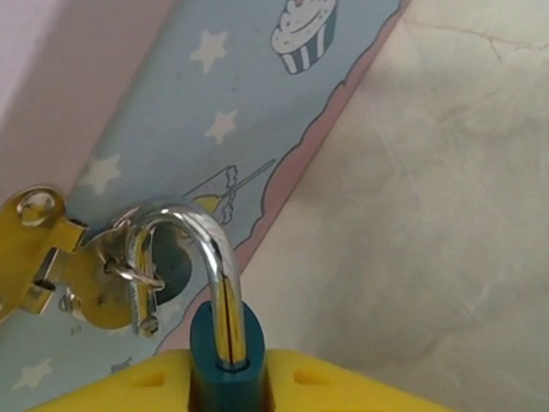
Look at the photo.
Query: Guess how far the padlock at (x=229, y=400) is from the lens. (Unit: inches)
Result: 2.9 inches
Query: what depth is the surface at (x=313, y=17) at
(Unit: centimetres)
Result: 9.0 centimetres
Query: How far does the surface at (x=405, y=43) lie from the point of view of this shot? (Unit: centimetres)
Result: 11.5 centimetres
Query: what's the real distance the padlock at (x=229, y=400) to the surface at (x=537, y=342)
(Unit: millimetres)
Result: 55 millimetres
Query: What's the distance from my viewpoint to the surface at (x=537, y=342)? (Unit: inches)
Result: 3.8 inches
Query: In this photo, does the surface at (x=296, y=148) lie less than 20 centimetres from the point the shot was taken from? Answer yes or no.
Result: yes
